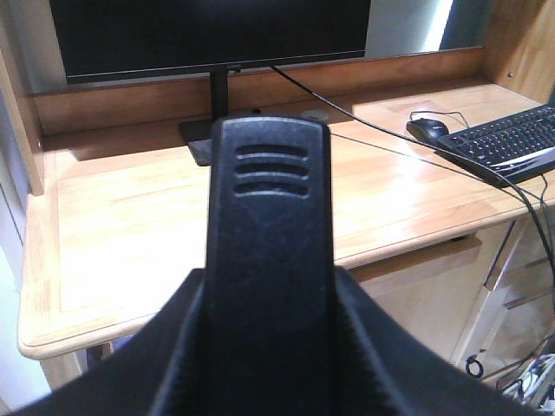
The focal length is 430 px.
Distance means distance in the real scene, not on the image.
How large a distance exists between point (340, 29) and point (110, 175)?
490 mm

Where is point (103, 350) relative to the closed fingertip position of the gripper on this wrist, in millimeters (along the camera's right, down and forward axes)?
(-188, 156, 377)

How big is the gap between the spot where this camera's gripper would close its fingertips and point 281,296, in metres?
0.032

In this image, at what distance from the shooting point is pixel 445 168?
2.591ft

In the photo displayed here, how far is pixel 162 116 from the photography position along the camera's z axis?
3.052 ft

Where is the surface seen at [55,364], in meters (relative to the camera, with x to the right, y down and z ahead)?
(-0.242, 0.200, 0.492)

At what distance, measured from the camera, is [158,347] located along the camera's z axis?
3.11 inches

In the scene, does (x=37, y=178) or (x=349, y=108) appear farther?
(x=349, y=108)

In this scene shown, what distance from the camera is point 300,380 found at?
0.068 m

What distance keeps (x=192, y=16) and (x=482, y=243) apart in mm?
647

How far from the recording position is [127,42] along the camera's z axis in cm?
66.4

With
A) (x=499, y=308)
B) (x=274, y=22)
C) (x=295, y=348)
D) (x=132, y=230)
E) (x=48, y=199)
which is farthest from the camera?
(x=499, y=308)

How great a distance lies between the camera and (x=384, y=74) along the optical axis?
111.2cm

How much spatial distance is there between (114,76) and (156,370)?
0.683 m

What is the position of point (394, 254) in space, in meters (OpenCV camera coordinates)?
(0.184, 0.093, 0.616)

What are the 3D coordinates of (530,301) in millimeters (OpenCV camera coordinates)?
(587, 248, 954)

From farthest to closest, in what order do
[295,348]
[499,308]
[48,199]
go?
[499,308] → [48,199] → [295,348]

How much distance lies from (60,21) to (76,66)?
2.59 inches

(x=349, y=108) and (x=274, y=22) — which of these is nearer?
(x=274, y=22)

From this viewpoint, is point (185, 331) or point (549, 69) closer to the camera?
point (185, 331)

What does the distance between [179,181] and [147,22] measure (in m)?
0.256

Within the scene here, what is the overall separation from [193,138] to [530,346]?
3.307 feet

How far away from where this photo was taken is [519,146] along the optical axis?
2.691 feet

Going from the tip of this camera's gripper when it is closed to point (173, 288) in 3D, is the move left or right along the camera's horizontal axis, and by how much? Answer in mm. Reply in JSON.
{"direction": "left", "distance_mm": 115}

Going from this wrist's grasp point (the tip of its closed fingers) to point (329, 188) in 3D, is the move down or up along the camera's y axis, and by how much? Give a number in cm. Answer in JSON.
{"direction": "up", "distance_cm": 3.0}

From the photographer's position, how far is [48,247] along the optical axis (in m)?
0.579

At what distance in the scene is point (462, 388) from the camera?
0.066 meters
